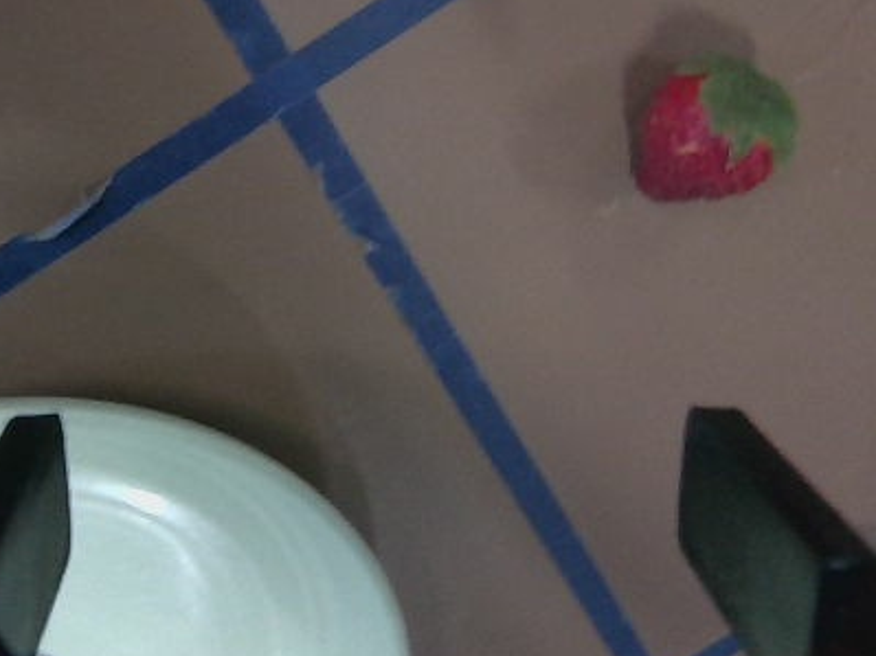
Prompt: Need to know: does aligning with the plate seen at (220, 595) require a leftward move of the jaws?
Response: Yes.

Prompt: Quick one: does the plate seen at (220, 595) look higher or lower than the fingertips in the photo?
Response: Lower.

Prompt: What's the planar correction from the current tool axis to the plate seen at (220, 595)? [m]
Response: 0.033 m left and 0.082 m down.

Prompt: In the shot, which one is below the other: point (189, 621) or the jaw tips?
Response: Point (189, 621).

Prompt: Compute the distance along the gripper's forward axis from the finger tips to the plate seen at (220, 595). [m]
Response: Approximately 0.081 m.

